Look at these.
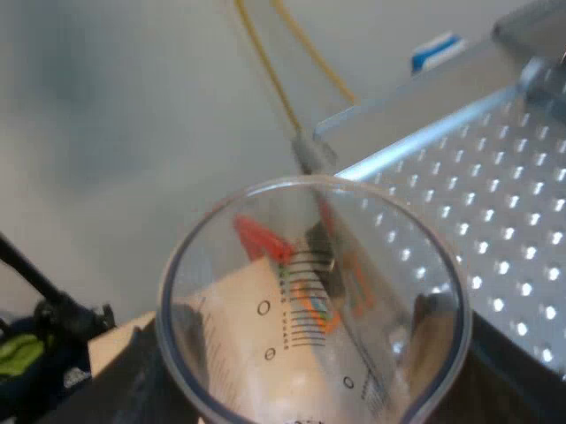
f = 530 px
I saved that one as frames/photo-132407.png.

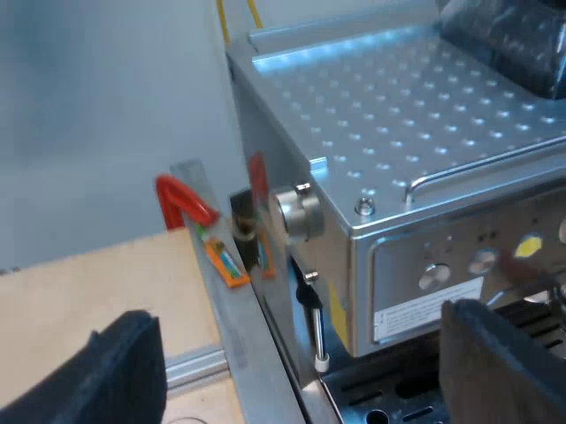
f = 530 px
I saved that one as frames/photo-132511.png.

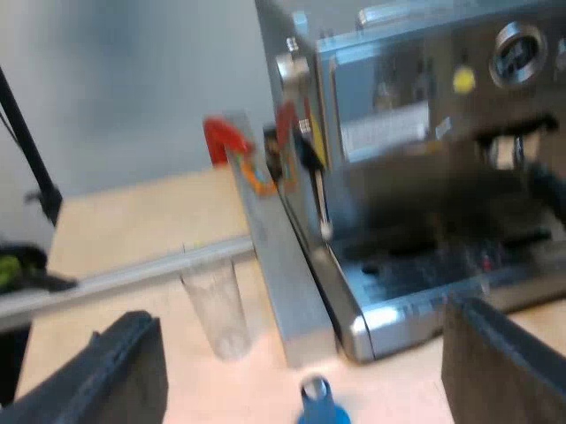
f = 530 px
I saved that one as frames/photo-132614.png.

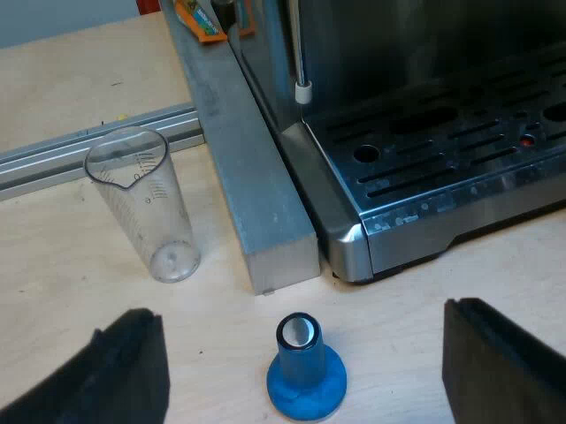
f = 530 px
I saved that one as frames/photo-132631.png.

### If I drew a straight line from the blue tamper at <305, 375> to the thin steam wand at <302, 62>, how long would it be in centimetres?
About 21.8 cm.

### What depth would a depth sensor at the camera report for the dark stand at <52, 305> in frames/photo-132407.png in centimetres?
92.5 cm, roughly.

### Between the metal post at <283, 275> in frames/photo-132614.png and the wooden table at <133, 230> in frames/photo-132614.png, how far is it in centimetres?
roughly 30.4 cm

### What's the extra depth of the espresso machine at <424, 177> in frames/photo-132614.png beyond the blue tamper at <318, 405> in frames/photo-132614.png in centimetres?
About 14.7 cm further away.

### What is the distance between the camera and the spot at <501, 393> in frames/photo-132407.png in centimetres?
Somewhere near 7.3 cm.

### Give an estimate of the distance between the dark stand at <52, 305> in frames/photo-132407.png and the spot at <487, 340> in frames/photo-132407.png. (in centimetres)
Looks like 95.7 cm.

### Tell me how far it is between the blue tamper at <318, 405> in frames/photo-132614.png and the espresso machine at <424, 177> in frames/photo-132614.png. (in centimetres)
Estimated: 27.6 cm.

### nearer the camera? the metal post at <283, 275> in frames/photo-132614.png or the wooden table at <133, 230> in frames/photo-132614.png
That's the metal post.

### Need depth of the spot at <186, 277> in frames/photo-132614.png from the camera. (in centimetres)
About 52.4 cm from the camera.

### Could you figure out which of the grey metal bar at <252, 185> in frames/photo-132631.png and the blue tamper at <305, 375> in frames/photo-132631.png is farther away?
The grey metal bar, by depth.

